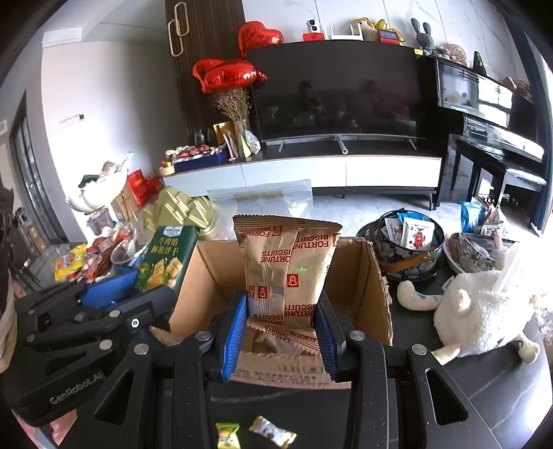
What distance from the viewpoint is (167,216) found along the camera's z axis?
403 mm

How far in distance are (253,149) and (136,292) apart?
1.396 meters

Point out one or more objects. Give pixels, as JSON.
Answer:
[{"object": "white plush toy", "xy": [480, 310]}, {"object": "dark tabletop", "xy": [484, 397]}]

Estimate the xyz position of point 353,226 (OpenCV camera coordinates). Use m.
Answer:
(0.434, -0.067, 1.213)

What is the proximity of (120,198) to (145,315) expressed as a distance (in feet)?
7.706

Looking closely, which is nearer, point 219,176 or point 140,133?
point 219,176

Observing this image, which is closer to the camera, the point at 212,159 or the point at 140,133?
the point at 212,159

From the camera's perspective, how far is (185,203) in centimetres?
42.0

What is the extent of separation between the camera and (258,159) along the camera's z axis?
1.272 metres

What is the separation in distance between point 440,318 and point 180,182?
5.118 ft

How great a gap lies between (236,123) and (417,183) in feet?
4.205

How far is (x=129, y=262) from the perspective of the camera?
30.7cm

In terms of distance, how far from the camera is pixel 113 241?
43.3 cm

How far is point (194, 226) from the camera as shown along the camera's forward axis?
15.8 cm

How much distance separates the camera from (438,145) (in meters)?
1.039

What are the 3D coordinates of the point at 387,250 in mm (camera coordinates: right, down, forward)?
(198, 24, 357)

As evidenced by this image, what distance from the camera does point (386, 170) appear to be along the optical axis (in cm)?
113.5

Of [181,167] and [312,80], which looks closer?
[312,80]
